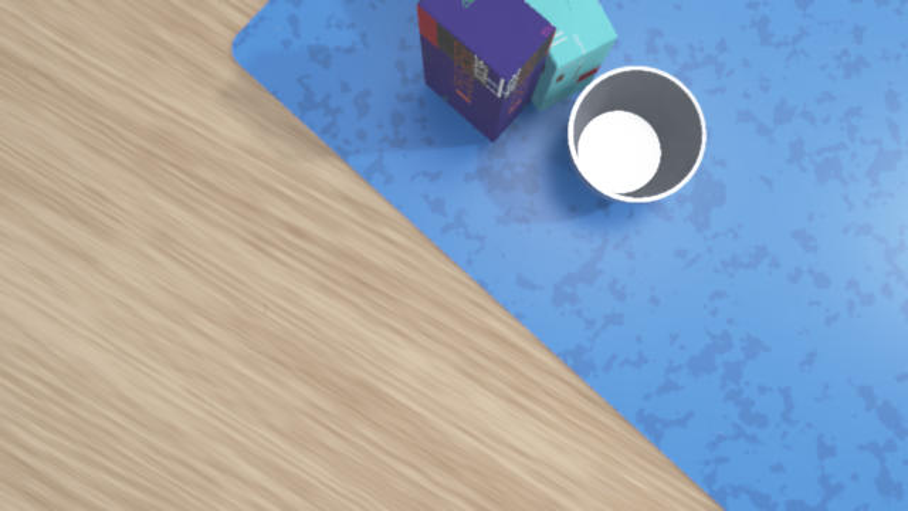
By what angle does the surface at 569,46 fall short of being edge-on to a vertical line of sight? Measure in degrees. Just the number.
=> 90
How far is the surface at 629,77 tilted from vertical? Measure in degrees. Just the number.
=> 6
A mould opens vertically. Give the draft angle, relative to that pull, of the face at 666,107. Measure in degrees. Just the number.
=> 13
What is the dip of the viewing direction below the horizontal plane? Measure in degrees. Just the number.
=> 86
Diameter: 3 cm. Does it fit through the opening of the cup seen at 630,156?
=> yes
